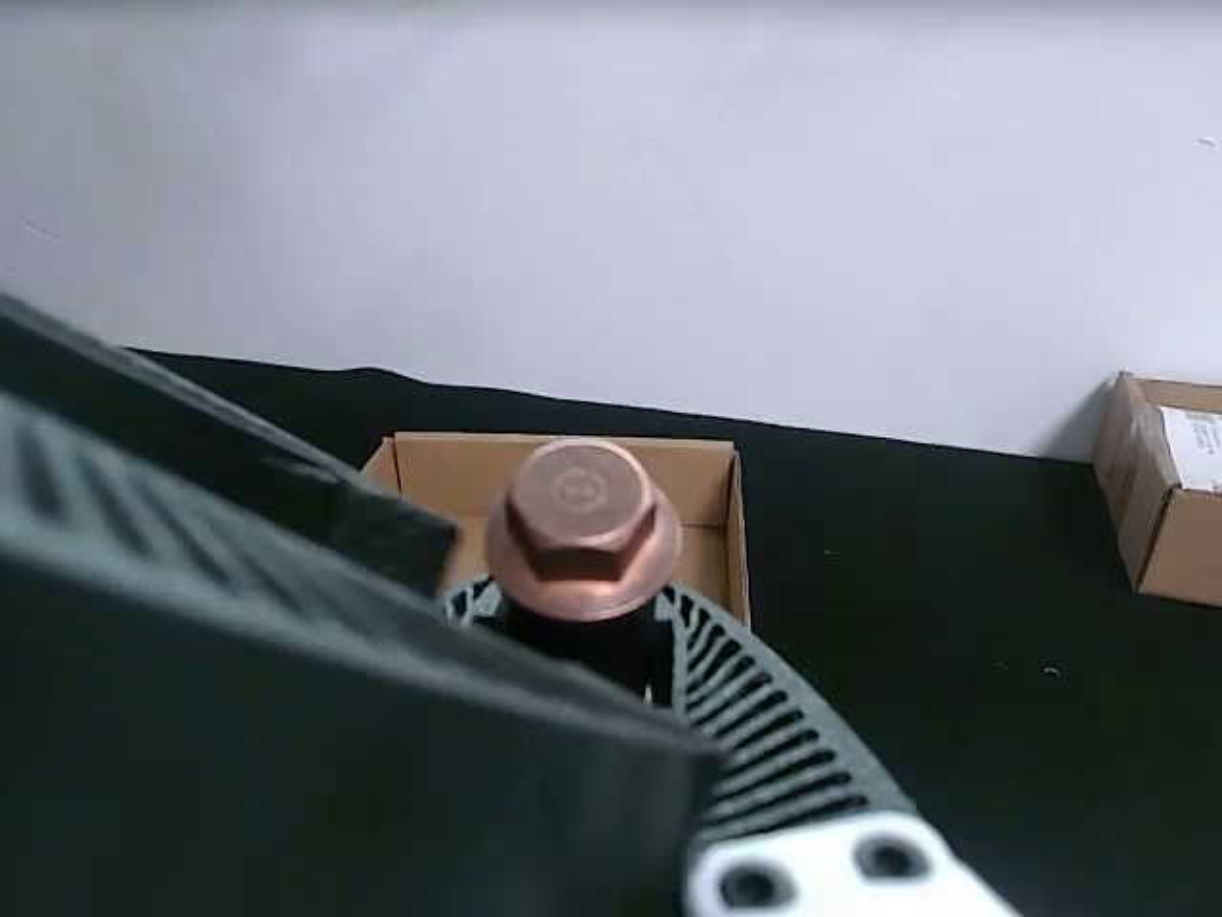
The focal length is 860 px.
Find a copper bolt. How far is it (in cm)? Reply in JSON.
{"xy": [583, 535], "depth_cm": 9.7}
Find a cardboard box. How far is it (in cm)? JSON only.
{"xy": [1156, 453], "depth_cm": 33.2}
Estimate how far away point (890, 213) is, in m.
0.392
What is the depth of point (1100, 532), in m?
0.380
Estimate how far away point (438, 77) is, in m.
0.417
